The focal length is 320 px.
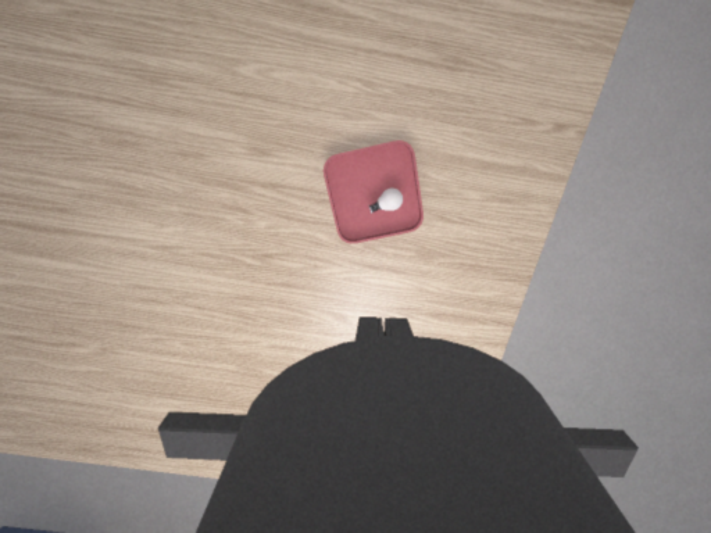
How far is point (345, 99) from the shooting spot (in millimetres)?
331

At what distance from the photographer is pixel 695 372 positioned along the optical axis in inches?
50.42

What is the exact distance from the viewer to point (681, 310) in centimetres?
118.8

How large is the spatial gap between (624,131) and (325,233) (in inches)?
44.48

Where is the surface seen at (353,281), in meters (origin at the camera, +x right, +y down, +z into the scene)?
(-0.003, 0.018, 0.398)

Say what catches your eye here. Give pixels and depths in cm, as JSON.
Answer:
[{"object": "bulb", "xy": [388, 200], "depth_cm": 34.0}, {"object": "tray", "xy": [364, 188], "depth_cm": 35.8}]

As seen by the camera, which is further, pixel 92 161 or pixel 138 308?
pixel 138 308

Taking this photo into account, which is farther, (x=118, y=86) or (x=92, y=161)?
(x=92, y=161)

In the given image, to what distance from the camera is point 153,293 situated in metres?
0.406

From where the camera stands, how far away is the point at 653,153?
100.6cm

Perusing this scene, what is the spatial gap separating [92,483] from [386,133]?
6.924 feet

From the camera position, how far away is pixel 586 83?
1.064 feet

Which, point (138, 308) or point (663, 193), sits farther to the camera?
point (663, 193)

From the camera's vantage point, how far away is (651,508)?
1545 mm

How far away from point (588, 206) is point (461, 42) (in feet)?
3.312

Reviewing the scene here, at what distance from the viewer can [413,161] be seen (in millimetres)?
340

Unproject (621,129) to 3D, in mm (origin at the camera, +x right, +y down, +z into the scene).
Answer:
(828, -426, 984)

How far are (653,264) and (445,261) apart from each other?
3.960 feet
